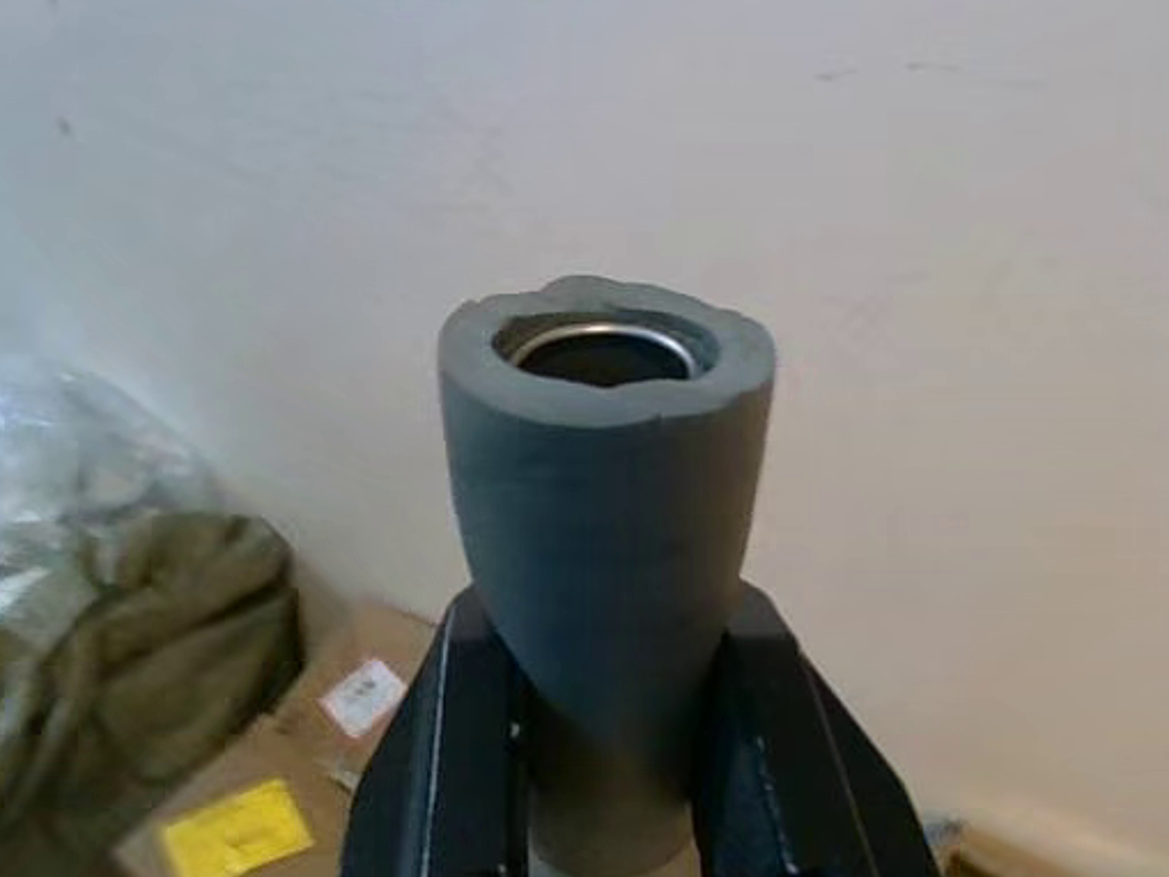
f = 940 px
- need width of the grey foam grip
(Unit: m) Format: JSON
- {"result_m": 0.024}
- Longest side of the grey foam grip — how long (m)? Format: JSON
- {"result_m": 0.037}
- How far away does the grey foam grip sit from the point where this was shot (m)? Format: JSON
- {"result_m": 0.066}
